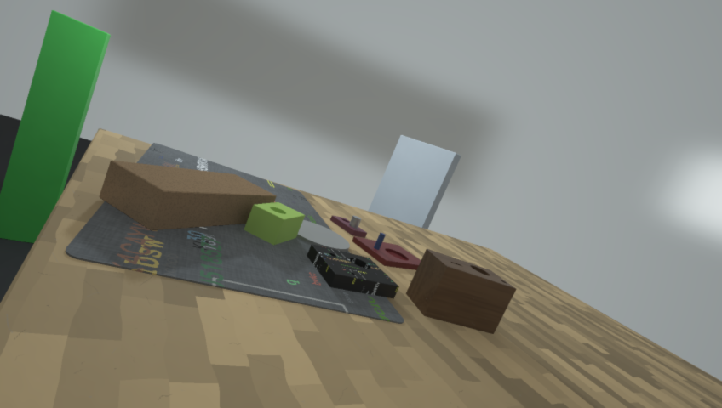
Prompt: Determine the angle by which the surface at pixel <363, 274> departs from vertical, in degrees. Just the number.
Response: 90

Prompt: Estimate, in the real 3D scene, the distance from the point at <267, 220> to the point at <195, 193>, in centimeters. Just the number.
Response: 9

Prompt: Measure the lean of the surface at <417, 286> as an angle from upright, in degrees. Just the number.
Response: 0

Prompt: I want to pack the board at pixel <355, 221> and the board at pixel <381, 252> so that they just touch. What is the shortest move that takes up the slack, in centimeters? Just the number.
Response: 3

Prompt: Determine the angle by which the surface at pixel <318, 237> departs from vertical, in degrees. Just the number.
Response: 90

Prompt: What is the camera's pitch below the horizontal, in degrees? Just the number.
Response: 8

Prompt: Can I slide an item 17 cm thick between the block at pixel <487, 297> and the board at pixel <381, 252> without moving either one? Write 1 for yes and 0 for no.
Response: 0

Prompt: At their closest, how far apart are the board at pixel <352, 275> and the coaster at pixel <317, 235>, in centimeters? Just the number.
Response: 4

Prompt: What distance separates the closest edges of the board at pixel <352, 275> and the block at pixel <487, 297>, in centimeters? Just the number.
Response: 3

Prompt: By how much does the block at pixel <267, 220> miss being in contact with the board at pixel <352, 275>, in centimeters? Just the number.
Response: 3

